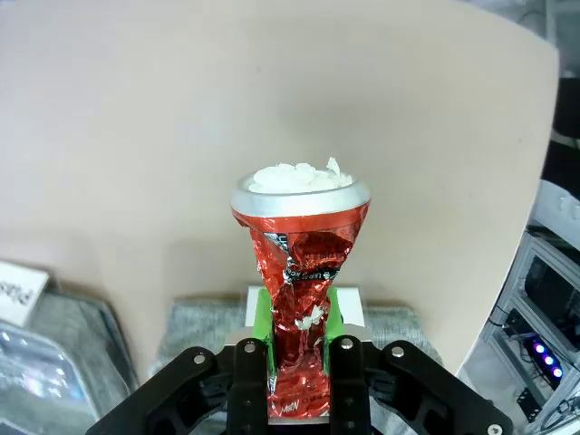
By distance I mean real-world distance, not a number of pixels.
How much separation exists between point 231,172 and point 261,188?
0.170 meters

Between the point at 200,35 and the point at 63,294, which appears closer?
the point at 200,35

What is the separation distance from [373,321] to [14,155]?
0.417 meters

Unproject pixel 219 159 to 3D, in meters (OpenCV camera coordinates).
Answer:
(-0.060, -0.056, 0.275)

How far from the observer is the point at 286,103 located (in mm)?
259

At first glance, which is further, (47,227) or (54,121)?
(47,227)

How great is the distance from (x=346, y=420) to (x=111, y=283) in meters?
0.319

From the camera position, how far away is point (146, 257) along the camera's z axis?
310mm

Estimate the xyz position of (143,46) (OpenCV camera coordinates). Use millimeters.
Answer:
(-124, -150, 233)

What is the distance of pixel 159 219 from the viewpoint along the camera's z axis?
295 millimetres

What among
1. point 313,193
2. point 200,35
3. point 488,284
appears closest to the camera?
point 313,193

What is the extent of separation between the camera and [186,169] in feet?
0.909

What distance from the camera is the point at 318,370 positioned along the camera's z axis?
145 mm

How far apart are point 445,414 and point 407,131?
0.787 ft

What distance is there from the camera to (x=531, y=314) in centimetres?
106.3

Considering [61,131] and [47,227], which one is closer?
[61,131]

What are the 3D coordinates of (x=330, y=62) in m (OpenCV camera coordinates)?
(0.033, -0.132, 0.245)

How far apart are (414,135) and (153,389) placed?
271 mm

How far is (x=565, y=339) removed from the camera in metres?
0.896

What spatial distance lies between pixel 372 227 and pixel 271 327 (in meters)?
0.195

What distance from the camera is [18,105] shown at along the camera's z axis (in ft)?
0.781

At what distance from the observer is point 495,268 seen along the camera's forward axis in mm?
332

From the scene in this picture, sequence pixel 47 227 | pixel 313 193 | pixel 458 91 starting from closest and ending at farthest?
1. pixel 313 193
2. pixel 458 91
3. pixel 47 227
